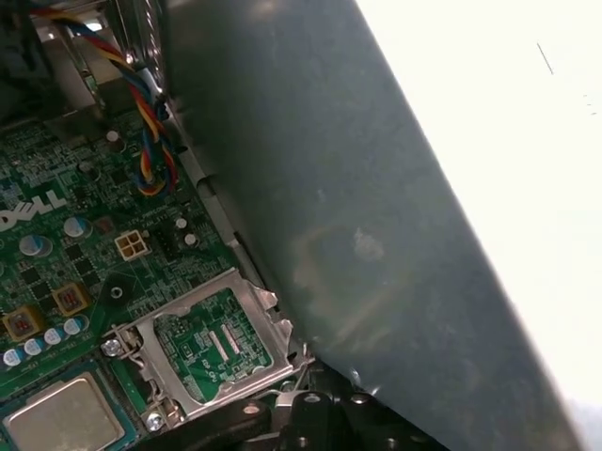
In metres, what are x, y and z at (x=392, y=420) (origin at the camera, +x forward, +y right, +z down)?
(0.097, 0.024, 0.050)

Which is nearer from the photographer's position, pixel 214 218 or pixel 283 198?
pixel 283 198

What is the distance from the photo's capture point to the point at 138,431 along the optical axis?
0.491ft

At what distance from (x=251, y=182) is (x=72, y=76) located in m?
0.079

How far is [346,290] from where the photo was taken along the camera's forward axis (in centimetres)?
8.4

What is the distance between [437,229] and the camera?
45 millimetres

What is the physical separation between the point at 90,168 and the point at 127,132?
2.5cm

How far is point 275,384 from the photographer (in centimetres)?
17.5

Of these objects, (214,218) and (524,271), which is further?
(214,218)

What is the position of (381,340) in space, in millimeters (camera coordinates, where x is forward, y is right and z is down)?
(79, 17, 23)

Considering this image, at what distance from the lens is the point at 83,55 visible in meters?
0.134

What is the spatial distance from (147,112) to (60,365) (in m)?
0.113

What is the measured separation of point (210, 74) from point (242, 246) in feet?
0.301

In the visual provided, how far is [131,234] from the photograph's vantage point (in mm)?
149

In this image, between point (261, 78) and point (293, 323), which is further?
point (293, 323)

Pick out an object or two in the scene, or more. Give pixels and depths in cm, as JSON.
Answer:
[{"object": "cpu", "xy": [61, 417], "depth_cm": 13.9}, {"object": "green motherboard", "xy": [66, 188], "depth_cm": 15.4}, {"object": "grey power-supply box", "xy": [329, 216], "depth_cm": 7.2}]

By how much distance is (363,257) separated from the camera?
0.220 feet

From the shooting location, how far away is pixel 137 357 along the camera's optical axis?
0.151 metres
